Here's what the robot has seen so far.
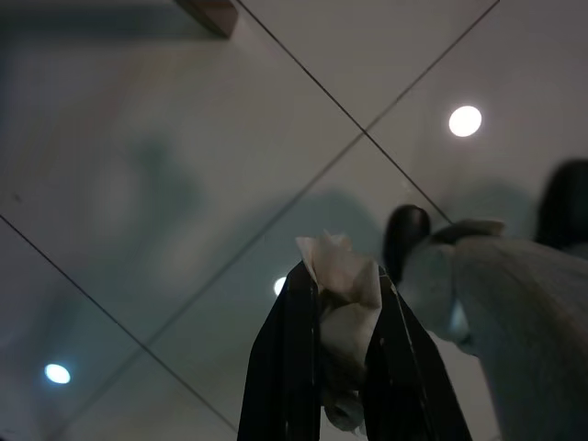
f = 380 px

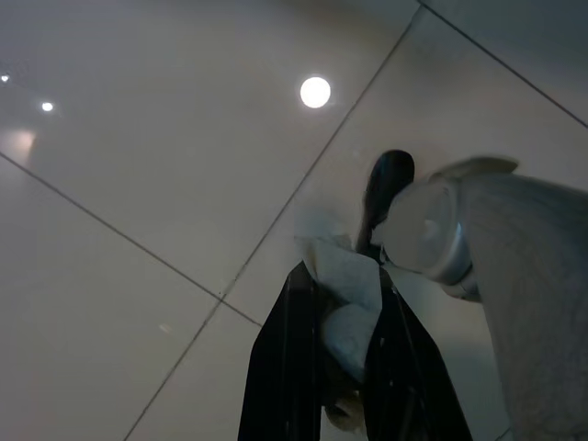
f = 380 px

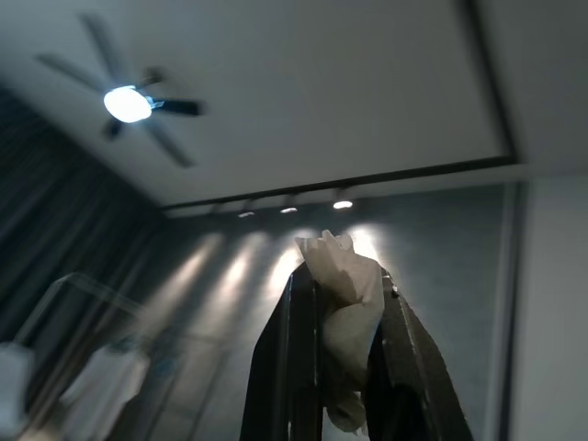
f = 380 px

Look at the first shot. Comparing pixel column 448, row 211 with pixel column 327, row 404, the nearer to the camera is pixel column 327, row 404.
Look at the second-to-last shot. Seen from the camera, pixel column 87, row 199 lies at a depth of 667 millimetres.
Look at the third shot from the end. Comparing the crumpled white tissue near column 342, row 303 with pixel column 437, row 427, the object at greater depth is the crumpled white tissue near column 342, row 303.
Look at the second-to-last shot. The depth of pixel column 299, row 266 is 90 millimetres.
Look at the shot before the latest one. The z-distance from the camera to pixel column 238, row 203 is 645 millimetres.
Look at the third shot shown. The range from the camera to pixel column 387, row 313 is 77 millimetres.
